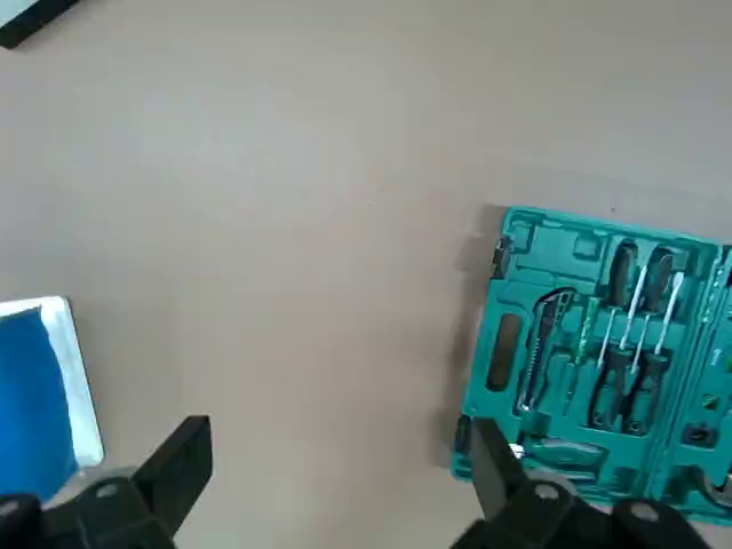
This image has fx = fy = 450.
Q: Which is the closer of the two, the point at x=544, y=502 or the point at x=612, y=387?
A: the point at x=544, y=502
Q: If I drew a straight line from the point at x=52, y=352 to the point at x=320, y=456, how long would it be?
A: approx. 0.379m
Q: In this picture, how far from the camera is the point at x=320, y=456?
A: approx. 0.608m
